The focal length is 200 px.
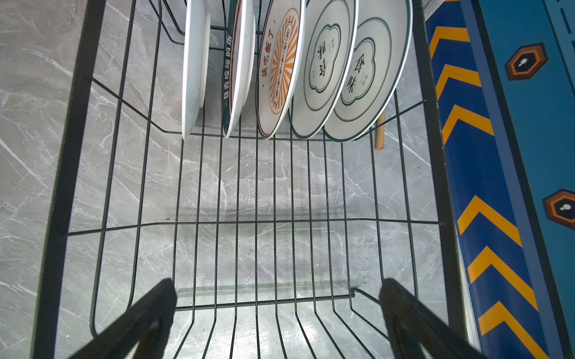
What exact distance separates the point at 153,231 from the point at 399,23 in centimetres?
38.4

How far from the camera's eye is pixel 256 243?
29.8 centimetres

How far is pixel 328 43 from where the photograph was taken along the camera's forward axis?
0.798 ft

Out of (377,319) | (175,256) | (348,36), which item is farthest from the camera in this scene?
(377,319)

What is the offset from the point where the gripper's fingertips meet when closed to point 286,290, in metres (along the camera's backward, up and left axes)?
(-0.199, -0.109, -0.009)

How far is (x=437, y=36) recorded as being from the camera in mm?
420

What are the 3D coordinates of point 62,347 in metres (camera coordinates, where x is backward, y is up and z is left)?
(-0.249, -0.201, 0.270)

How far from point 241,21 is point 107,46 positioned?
0.972 feet

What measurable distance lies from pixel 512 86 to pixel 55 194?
556 millimetres

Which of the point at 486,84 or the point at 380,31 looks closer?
the point at 380,31

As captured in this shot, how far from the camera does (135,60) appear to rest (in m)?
0.322

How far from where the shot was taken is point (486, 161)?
0.344 metres

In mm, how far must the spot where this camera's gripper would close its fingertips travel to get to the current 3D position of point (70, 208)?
164

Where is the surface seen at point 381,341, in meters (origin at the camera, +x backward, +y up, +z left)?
(-0.300, -0.233, -0.150)

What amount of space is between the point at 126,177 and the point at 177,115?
0.113 m

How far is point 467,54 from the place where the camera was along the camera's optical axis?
0.366 meters

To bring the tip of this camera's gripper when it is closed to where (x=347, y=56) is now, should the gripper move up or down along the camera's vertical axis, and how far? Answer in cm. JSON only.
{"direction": "up", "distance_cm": 15.5}

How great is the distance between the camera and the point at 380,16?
9.05 inches

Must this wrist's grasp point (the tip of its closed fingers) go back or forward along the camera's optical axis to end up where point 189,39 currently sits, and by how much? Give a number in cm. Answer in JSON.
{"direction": "forward", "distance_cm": 7.1}

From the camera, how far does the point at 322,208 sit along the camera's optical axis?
1.050ft

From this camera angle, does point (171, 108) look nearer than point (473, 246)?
Yes

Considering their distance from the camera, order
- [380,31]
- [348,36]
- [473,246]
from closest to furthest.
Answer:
[348,36] → [380,31] → [473,246]

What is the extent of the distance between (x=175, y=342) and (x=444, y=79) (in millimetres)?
630

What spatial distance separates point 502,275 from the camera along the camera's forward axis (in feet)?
1.080

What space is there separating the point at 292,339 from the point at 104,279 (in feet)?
0.873

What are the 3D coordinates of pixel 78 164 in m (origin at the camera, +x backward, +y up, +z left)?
(-0.154, 0.007, 0.155)

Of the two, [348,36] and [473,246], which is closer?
[348,36]
